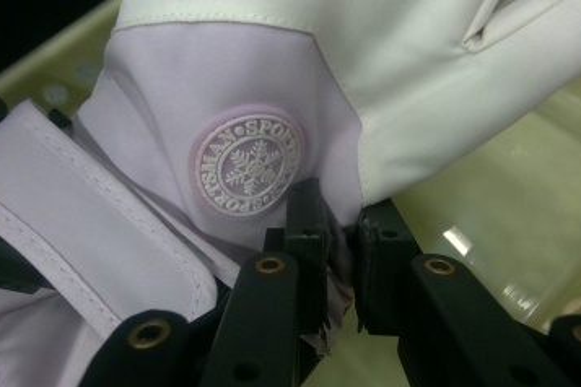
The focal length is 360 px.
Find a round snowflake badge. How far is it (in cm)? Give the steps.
Position in the image: (251, 163)
Edges: (215, 207), (279, 117)
Apparent size = sqrt((279 - 215)**2 + (207 - 117)**2) = 110 px
Physical size ~ 2.7 cm
Depth = focal length * physical size / apparent size = 360 * 2.7 / 110 = 8.8 cm
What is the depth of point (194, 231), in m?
0.09
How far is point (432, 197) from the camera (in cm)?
17.1
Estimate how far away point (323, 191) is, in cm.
9.6
